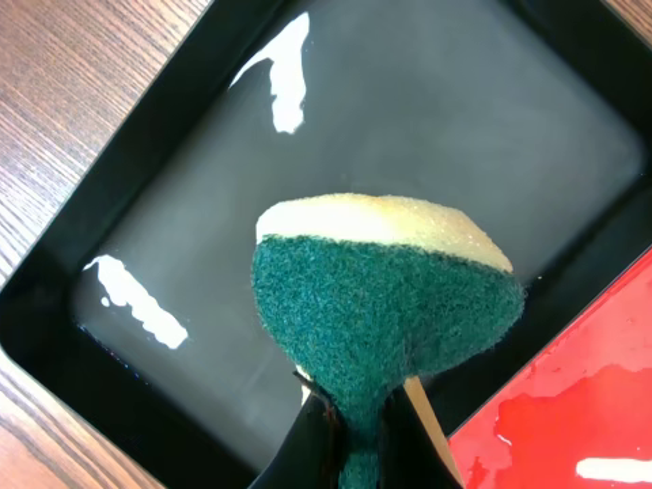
Operator: What's the range from the camera to the black tray @ column 470, row 122 (cm)?
Robot: 19.7 centimetres
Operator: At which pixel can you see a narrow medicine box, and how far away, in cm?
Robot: This photo doesn't show any narrow medicine box.
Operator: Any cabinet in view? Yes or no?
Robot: No
